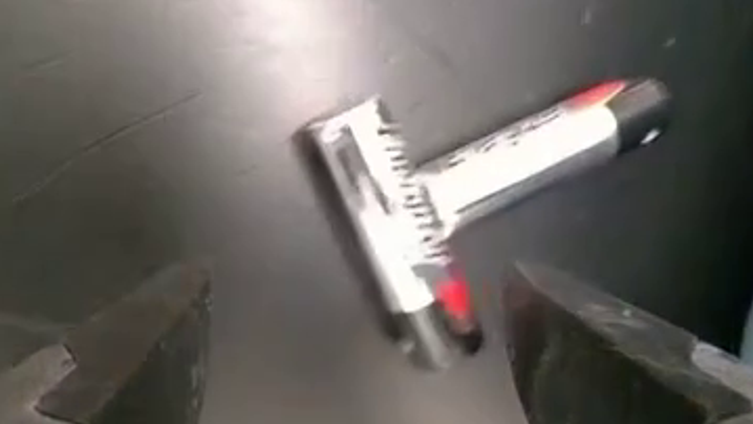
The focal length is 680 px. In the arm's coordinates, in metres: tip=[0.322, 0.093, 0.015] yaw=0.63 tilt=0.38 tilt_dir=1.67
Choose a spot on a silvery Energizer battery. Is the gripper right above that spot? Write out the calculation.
Silvery Energizer battery: pixel (609, 118)
Going straight down, the gripper lands at: (321, 266)
Gap right in the picture ≈ 0.051 m
Gap up in the picture ≈ 0.027 m
Picture right, in the arm's axes = (cos(yaw), sin(yaw)) = (cos(0.63), sin(0.63)) = (0.808, 0.589)
Picture up, in the arm's axes = (-sin(yaw), cos(yaw)) = (-0.589, 0.808)
Move = gap right · picture right + gap up · picture up = 0.051 · (0.808, 0.589) + 0.027 · (-0.589, 0.808) = (0.025, 0.052) m
Goal = tip + move = (0.322, 0.093) + (0.025, 0.052) = (0.347, 0.145) m
Length of the move = √(0.025² + 0.052²) = 0.058 m
Lined up (within 0.02 m)? 0.058 ≥ 0.02, so no
